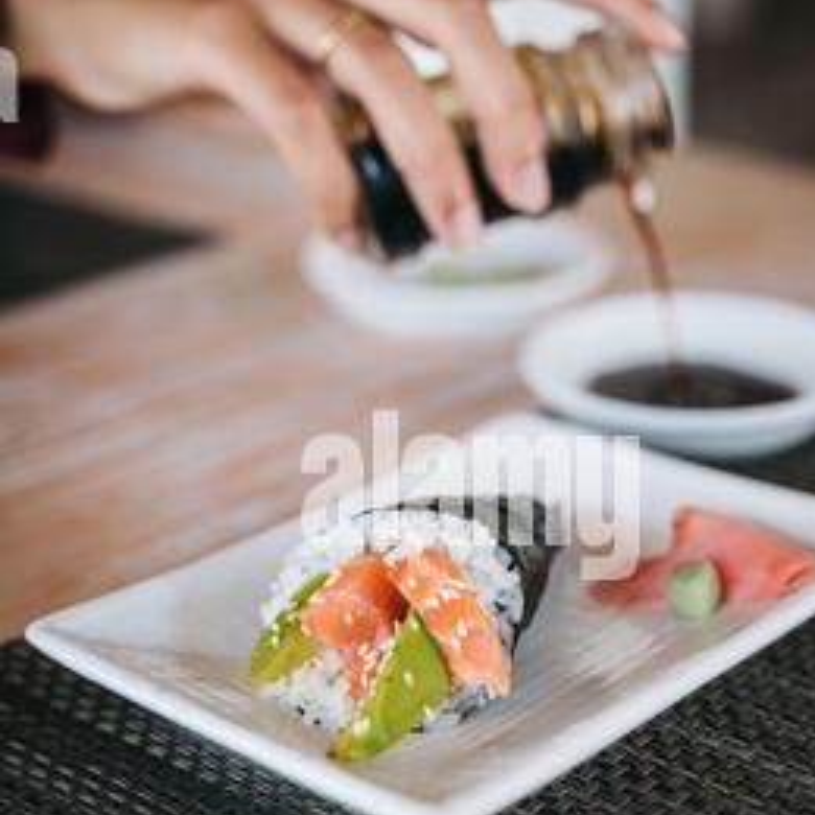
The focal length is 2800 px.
Edge to edge, the temaki roll spans 0.052 meters.
When the small white sauce bowl located at 700,340 and the temaki roll are compared by camera distance, the farther is the small white sauce bowl.
The estimated width of the soy sauce bottle located at 575,117 is 0.046 meters.
